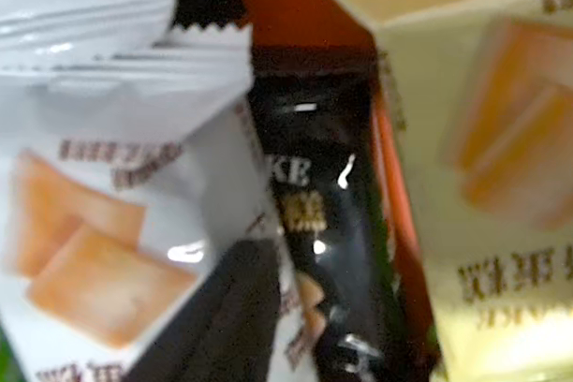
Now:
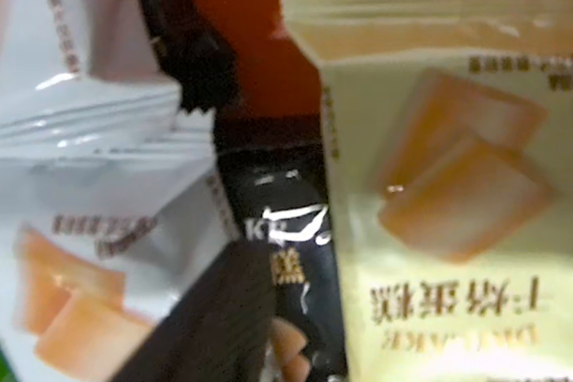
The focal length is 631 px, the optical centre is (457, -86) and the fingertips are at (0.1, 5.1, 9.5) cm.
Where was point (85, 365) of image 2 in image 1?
[85, 312]
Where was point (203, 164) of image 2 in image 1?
[234, 88]
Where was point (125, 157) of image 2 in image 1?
[143, 77]
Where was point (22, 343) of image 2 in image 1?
[11, 286]
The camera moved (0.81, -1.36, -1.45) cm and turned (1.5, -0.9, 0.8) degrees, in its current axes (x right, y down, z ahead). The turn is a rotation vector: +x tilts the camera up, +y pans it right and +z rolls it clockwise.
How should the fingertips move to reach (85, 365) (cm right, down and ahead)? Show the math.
Same point in image 1: (85, 312)
Lens distortion: small, but non-square pixels can throw off triangulation
Depth ≈ 10.7 cm
Right of the camera ≈ -6.3 cm
Down from the camera ≈ 7.2 cm
From the fingertips = (right, down, depth) − fingertips = (-6.3, 7.2, 10.7) − (0.1, 5.1, 9.5) = (-6.4, 2.1, 1.2) cm
Would the fingertips close on that exact spot? no
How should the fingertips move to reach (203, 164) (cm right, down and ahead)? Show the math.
Same point in image 1: (234, 88)
Lens distortion: small, but non-square pixels can throw off triangulation
Depth ≈ 9.9 cm
Right of the camera ≈ -4.0 cm
Down from the camera ≈ 3.7 cm
From the fingertips = (right, down, depth) − fingertips = (-4.0, 3.7, 9.9) − (0.1, 5.1, 9.5) = (-4.1, -1.4, 0.4) cm
Would the fingertips close on that exact spot? maybe
